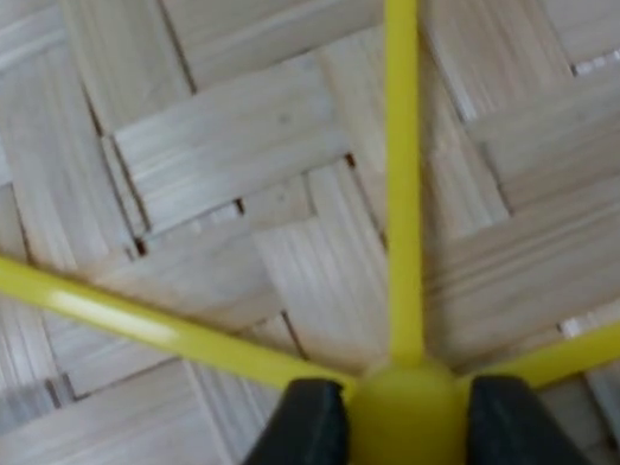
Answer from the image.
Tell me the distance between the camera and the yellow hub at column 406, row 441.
roughly 0.114 metres
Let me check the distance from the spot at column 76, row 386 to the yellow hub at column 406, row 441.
roughly 0.044 metres
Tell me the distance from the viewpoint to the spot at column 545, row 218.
roughly 0.121 metres
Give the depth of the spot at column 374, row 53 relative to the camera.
roughly 0.127 metres
